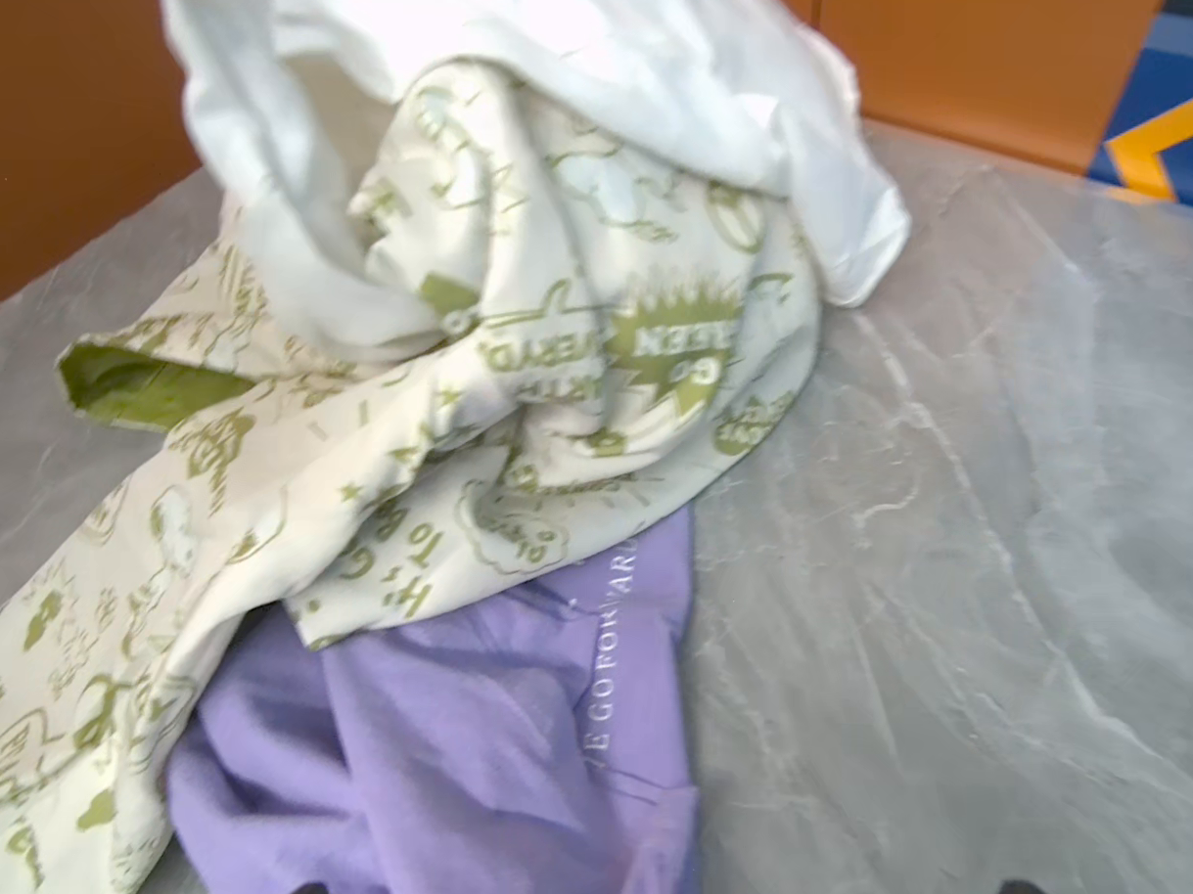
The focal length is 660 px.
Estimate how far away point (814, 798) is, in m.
0.243
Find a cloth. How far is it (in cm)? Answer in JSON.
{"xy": [446, 764], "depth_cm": 21.0}
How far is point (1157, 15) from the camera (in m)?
0.359
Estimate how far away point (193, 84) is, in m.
0.155
